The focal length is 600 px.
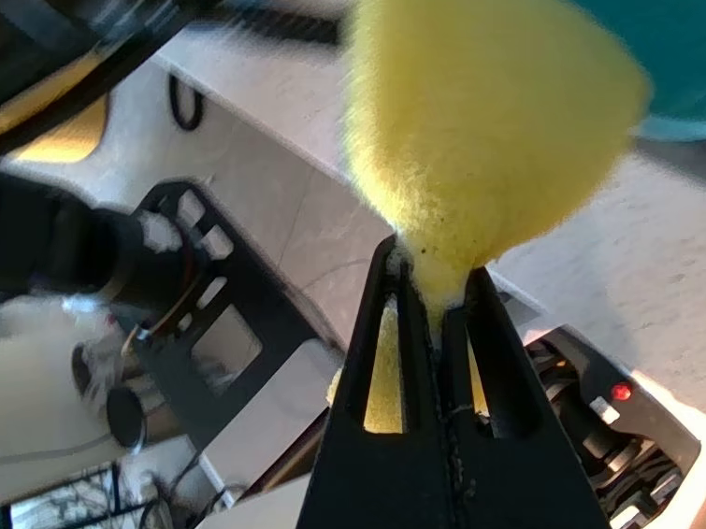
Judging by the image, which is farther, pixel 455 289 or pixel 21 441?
pixel 21 441

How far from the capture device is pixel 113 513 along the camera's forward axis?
2.252 m

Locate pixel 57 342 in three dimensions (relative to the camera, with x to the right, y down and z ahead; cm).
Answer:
(-108.0, 28.6, 220.0)

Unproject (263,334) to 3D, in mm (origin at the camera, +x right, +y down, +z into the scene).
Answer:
(-77, 59, 511)

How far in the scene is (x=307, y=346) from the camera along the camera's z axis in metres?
0.483

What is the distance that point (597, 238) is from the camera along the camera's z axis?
327 mm

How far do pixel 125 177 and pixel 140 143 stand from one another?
0.154 m

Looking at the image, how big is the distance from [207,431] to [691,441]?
0.738 metres

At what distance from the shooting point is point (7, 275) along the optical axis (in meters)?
0.405

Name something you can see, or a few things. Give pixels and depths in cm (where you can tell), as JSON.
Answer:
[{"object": "bowl", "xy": [701, 23]}, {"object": "sponge", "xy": [477, 99], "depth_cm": 10.5}]

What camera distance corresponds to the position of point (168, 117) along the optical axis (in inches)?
80.79

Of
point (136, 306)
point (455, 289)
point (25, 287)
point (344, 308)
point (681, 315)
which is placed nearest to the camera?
point (455, 289)

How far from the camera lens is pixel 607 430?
0.990 m

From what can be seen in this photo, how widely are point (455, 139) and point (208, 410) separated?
46.6 cm

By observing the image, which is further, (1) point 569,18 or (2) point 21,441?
(2) point 21,441

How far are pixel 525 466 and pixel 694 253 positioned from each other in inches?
10.52

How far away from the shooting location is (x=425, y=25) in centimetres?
10.5

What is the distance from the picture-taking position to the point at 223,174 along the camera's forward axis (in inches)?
74.72
